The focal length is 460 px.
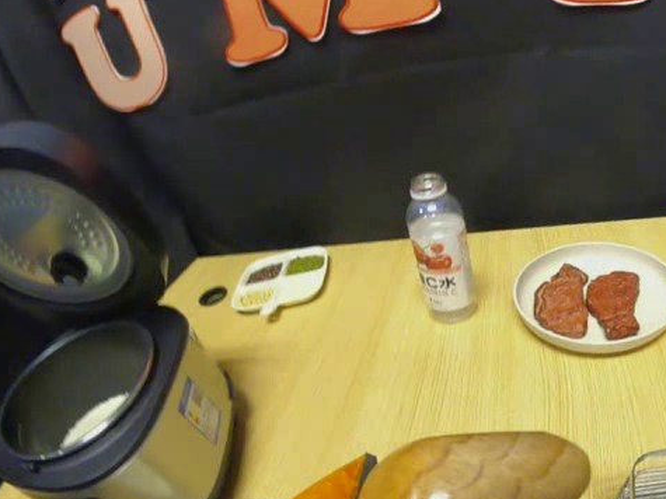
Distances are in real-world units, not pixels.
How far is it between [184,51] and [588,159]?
0.707m

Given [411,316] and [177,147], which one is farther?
[177,147]

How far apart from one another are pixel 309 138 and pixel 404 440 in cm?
56.1

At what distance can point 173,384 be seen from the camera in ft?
1.092

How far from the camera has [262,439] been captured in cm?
43.5

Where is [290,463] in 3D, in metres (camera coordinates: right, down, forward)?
(-0.047, 0.235, 0.394)

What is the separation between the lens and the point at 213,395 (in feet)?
1.295

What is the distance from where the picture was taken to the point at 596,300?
0.444 m

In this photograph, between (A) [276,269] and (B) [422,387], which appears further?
(A) [276,269]

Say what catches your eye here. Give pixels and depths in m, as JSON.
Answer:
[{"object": "small seasoning dish", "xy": [281, 279], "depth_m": 0.735}, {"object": "wooden spoon", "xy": [470, 496], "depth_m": 0.066}, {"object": "small bottle", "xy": [442, 248], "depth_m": 0.468}, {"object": "rice cooker", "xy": [117, 426], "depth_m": 0.290}]

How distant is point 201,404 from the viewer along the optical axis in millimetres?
366

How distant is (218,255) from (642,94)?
90.3 cm

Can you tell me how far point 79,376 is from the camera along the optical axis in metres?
0.421

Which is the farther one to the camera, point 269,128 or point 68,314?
point 269,128

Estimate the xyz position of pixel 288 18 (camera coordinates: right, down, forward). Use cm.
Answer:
(-8.2, -40.6, 61.9)

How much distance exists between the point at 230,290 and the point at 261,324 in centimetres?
15.7

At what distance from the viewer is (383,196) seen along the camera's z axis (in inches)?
30.30

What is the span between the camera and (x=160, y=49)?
2.317 feet
